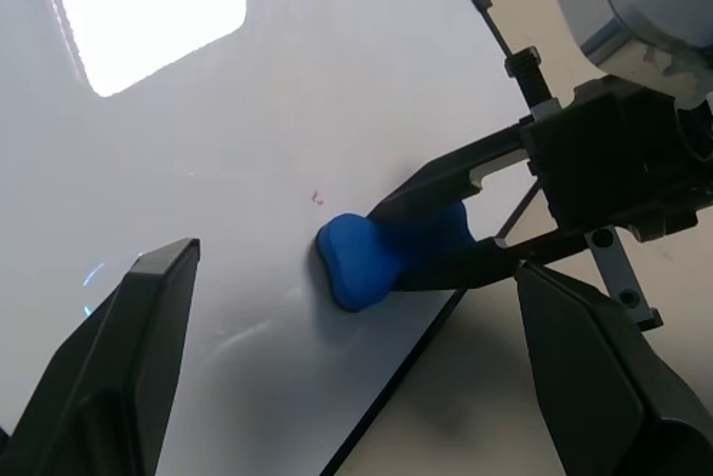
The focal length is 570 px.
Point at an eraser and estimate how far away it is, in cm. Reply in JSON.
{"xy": [357, 263], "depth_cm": 24.3}
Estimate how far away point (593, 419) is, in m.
0.090
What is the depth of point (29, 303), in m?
0.180
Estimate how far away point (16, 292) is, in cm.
17.9
